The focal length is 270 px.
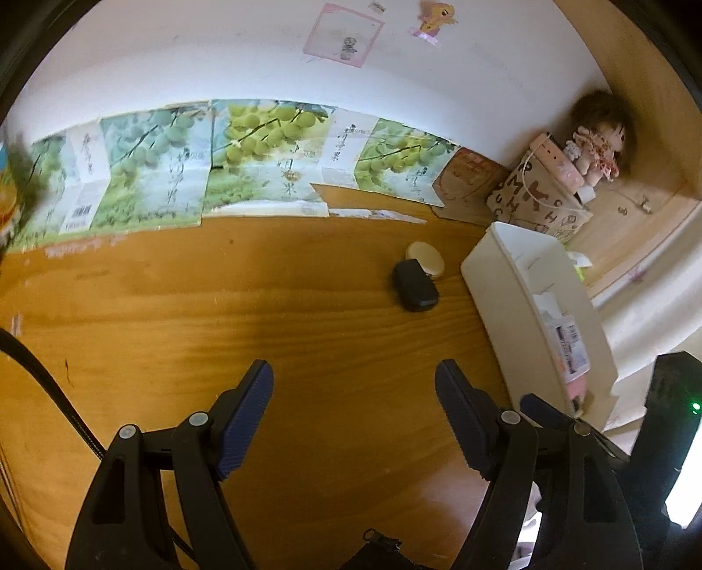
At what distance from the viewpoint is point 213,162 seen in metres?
0.289

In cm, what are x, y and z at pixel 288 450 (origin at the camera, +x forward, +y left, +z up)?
(17.8, 4.8, -12.1)

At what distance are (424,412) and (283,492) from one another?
14.6 centimetres

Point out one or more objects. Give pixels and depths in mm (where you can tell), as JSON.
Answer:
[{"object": "lettered bag", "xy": [535, 202], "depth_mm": 385}, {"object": "black plug adapter", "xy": [415, 285], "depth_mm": 276}, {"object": "round beige case", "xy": [424, 259], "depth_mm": 314}, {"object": "doll", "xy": [597, 149]}, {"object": "wooden desk", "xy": [220, 316], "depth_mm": 212}, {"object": "white bin", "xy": [505, 285], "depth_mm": 275}]

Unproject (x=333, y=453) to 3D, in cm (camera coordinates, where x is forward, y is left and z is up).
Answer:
(18.7, 1.5, -12.8)

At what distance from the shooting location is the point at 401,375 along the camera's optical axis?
0.244m

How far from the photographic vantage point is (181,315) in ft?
0.652

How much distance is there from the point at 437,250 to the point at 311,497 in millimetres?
305

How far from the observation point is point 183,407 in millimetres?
164

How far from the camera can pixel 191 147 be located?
257 millimetres

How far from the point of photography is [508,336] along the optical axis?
274mm

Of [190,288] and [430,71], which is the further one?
[430,71]

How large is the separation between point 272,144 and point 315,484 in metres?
0.372

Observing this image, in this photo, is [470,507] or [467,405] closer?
[467,405]

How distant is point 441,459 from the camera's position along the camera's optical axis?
211mm

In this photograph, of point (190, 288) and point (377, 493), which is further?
point (190, 288)

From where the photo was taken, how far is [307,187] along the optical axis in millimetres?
329

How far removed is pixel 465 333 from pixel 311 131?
31.6 centimetres
